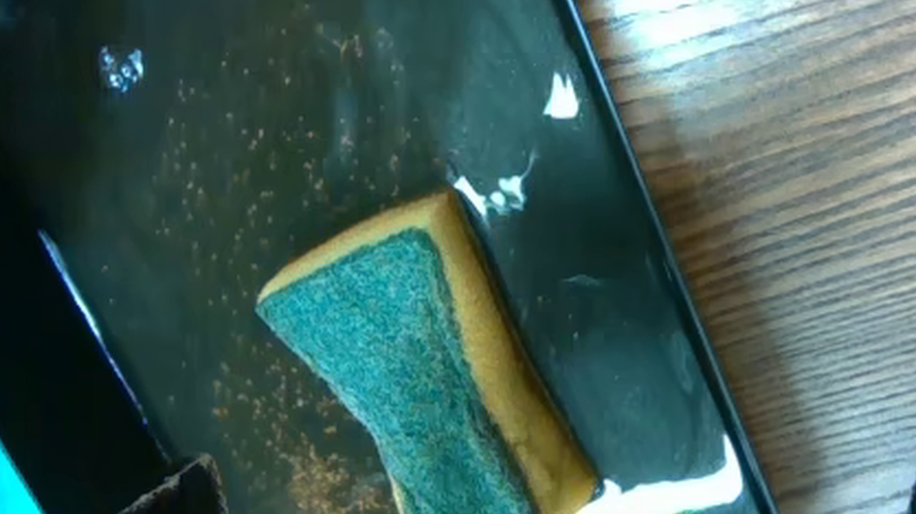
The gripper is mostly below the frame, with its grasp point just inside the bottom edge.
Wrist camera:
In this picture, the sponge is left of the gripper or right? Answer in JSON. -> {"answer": "left"}
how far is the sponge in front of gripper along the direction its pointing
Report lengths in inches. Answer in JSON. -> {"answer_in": 3.0}
